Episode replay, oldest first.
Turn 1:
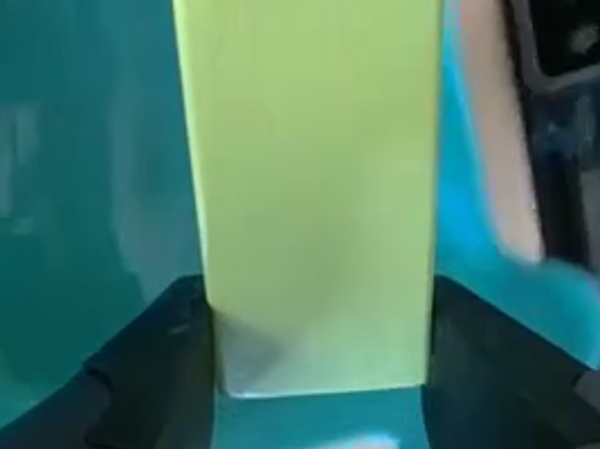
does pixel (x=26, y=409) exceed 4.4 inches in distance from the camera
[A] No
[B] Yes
B

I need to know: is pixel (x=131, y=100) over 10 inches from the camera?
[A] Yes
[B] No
B

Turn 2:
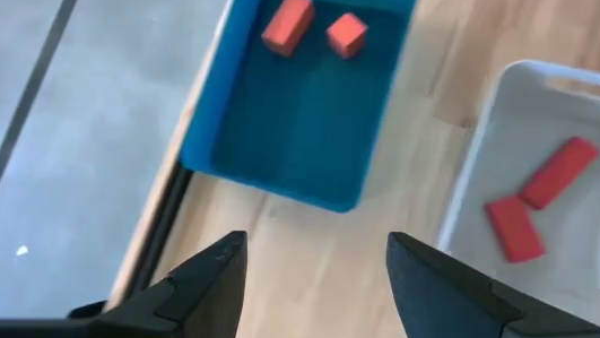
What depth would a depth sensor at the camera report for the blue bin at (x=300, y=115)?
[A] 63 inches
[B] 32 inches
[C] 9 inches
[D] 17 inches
D

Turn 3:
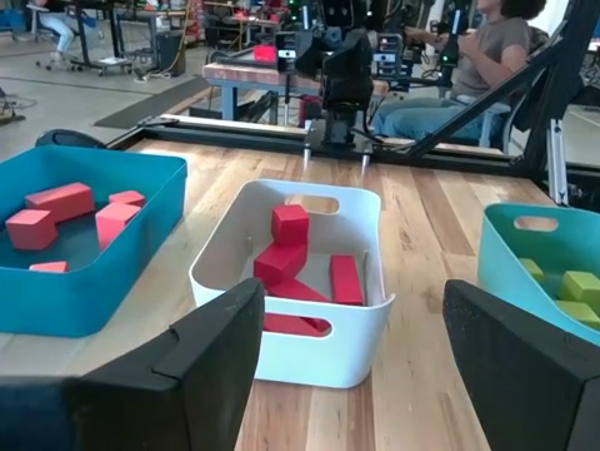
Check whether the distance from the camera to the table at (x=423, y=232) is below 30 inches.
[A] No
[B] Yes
B

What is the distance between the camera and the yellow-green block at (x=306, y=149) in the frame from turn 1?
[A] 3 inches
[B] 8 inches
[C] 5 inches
A

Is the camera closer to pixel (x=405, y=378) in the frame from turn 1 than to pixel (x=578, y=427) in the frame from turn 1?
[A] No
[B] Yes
A

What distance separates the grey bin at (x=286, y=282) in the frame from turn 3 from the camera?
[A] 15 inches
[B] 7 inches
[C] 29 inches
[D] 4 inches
A

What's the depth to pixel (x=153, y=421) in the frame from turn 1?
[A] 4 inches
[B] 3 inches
B

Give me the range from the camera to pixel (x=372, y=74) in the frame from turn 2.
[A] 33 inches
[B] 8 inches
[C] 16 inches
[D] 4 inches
C

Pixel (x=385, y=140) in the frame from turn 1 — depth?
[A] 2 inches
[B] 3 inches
B

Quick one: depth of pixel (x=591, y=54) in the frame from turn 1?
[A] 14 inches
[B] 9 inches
B

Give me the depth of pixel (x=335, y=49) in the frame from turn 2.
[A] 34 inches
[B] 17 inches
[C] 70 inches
B

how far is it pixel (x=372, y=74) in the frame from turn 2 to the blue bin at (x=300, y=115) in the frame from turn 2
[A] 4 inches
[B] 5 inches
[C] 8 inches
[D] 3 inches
A

